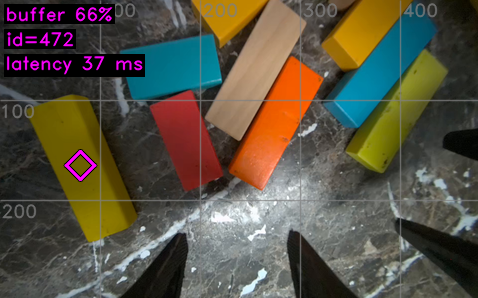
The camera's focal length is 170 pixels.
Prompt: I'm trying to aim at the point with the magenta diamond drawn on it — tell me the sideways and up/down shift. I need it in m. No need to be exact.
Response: 0.10 m left, then 0.03 m up

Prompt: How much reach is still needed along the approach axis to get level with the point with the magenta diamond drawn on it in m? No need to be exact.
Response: 0.03 m

